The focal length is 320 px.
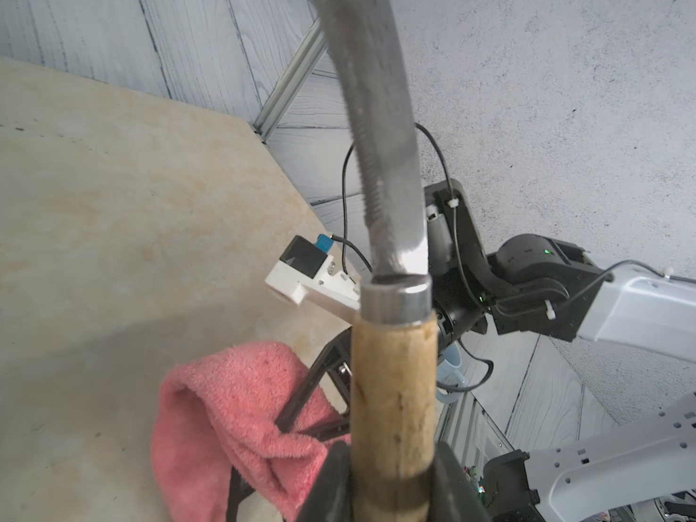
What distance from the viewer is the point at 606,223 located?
0.494m

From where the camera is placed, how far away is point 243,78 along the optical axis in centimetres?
64.2

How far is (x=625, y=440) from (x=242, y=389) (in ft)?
1.253

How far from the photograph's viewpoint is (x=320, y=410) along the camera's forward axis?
0.774 ft

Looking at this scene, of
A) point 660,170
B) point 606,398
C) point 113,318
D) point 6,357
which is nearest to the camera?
point 6,357

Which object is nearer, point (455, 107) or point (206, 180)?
point (206, 180)

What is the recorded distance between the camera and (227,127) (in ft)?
2.080

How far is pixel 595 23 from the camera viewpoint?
0.457 metres

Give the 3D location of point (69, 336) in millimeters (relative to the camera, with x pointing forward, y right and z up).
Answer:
(280, -224, -58)

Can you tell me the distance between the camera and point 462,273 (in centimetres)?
24.1

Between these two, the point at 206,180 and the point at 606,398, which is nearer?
the point at 206,180

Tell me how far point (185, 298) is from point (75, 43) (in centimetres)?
35.8

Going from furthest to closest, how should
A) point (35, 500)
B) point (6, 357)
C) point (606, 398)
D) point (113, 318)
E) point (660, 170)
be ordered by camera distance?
point (606, 398) → point (660, 170) → point (113, 318) → point (6, 357) → point (35, 500)

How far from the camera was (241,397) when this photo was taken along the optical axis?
209 millimetres

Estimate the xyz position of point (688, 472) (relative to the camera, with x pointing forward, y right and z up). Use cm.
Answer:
(24.9, 30.9, -17.9)

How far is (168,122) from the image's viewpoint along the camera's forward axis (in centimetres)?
52.5

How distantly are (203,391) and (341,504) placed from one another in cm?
16.0

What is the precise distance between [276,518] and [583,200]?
1.993 feet

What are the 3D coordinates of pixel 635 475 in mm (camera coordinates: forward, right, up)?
(275, 283, -197)

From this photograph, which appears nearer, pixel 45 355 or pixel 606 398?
pixel 45 355

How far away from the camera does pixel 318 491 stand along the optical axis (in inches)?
2.82

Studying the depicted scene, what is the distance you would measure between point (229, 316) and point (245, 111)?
46.6cm

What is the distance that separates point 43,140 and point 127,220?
107mm
